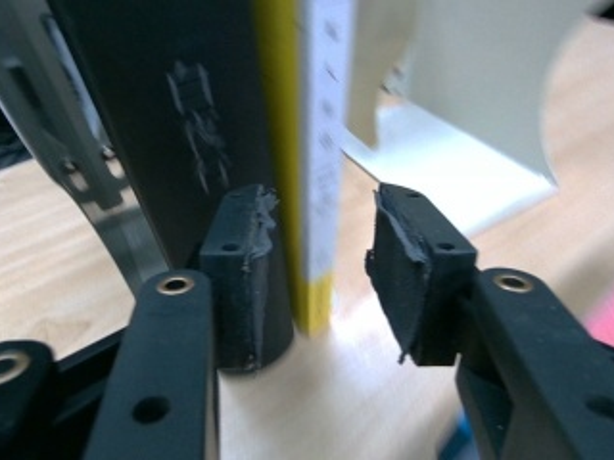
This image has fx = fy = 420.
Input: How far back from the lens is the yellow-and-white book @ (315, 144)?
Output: 12.4 cm.
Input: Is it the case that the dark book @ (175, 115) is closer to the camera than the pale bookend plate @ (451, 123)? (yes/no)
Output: Yes.
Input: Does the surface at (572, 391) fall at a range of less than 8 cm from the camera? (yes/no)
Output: Yes.
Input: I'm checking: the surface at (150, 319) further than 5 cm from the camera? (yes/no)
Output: Yes.
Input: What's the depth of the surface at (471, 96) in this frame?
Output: 28.4 cm.
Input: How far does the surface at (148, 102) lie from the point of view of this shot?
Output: 9.0 cm.
